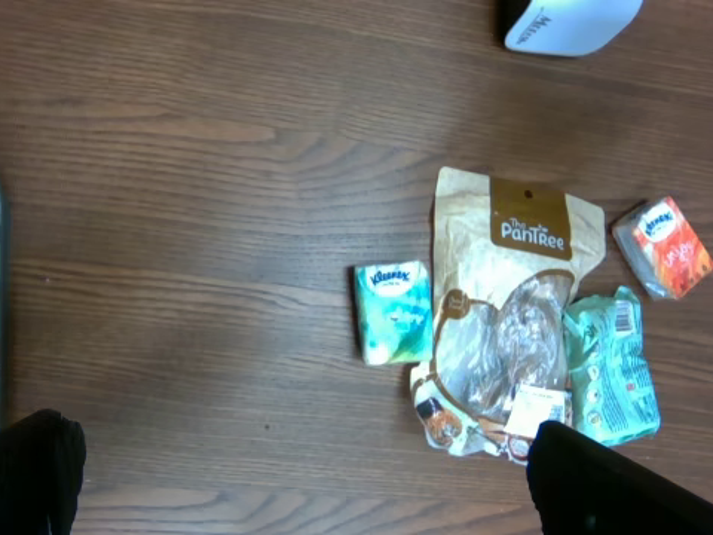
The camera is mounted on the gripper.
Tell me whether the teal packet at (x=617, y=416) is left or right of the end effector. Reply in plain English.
From what I can see, right.
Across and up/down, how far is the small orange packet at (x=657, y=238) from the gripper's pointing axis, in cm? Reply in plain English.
Move the gripper 29.8 centimetres to the right and 8.1 centimetres down.
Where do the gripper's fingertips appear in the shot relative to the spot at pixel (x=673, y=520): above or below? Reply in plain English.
In the shot, the gripper's fingertips are above the spot at pixel (x=673, y=520).
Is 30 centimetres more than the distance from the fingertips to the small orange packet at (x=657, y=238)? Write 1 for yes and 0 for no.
0
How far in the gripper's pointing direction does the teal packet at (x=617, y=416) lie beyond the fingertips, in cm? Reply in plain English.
Roughly 22.4 centimetres ahead of the tips.
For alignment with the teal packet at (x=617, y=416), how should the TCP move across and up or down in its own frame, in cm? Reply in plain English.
The sideways and vertical offset from the gripper's axis to the teal packet at (x=617, y=416) is 25.5 centimetres to the right and 20.5 centimetres down.
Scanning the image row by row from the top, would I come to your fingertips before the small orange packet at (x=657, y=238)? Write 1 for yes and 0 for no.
0.
